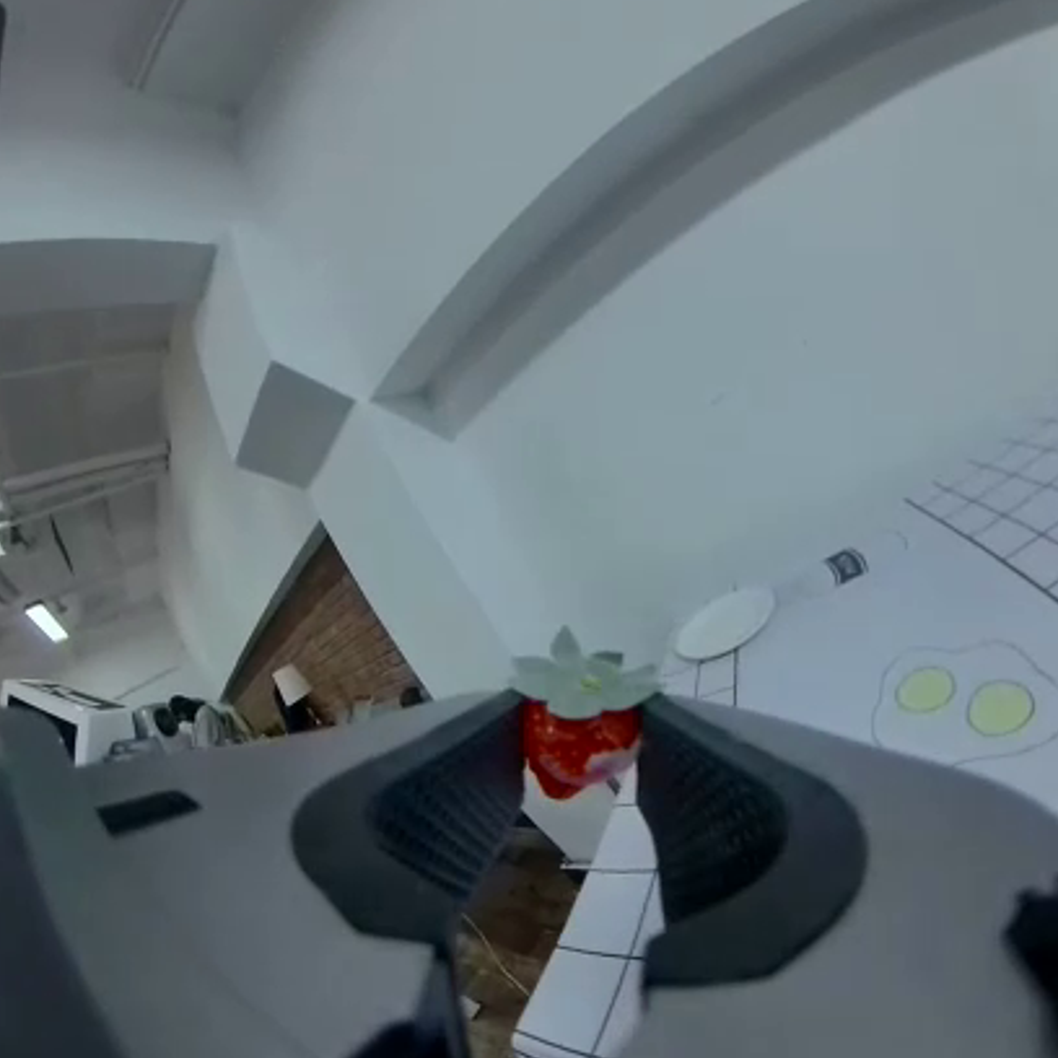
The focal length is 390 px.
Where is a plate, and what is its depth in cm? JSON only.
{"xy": [732, 621], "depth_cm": 51.5}
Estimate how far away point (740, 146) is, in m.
0.520
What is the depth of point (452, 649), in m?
0.848
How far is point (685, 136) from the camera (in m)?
0.542
